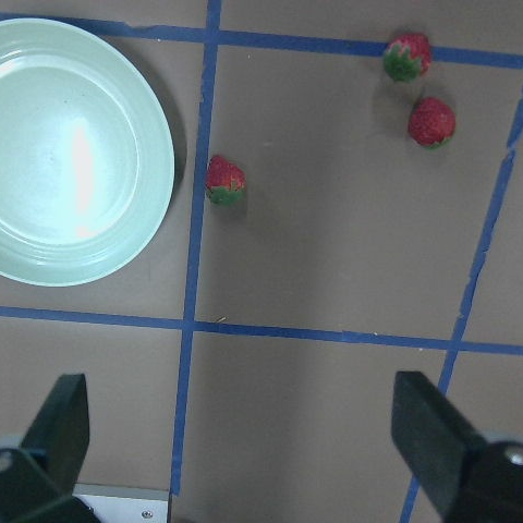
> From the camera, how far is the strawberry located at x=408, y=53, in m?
Looks like 0.34 m.
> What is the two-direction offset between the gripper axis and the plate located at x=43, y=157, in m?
Go 0.14 m left and 0.07 m up.
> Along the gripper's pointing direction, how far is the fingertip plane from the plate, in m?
Roughly 0.25 m ahead of the tips.
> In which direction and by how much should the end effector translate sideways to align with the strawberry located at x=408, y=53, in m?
About 0.12 m right.
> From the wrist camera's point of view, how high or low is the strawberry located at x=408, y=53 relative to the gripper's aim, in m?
Nudge it 0.14 m up.
